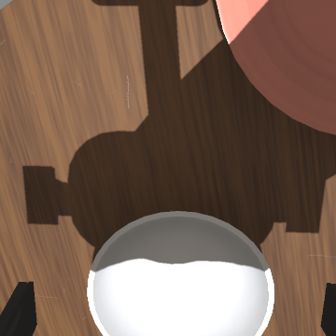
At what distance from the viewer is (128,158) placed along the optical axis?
0.784 feet

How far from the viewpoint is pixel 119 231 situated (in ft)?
0.730

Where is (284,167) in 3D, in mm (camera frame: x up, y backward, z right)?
(0, -238, 65)

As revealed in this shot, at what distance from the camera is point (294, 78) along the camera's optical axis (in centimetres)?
21.0

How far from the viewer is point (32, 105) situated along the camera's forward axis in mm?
232

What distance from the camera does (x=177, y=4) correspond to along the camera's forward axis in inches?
8.44

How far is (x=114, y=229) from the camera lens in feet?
0.828

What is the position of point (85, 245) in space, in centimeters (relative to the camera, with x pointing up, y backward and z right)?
(-4.8, -25.6, -5.1)

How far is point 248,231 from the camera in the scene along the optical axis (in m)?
0.250

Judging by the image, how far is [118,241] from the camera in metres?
0.233

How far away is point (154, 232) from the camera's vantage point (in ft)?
0.804

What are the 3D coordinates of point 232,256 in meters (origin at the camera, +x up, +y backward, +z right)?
(-0.051, -0.246, 0.037)
